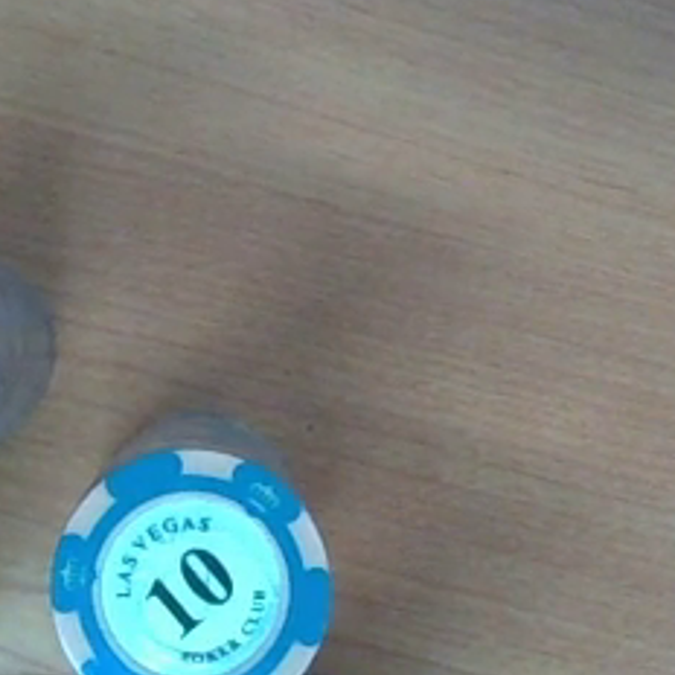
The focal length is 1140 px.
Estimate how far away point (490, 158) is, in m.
0.23
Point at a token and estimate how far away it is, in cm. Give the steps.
Location: (187, 580)
Edge pixels: (64, 650), (307, 512)
Span in the image = √((307 − 64)² + (650 − 512)²) = 279 px
Actual span ≈ 4.0 cm
Depth = focal length × actual span / span in the image = 1140 × 4.0 / 279 = 16.3 cm
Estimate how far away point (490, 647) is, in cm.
22.9
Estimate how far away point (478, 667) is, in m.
0.23
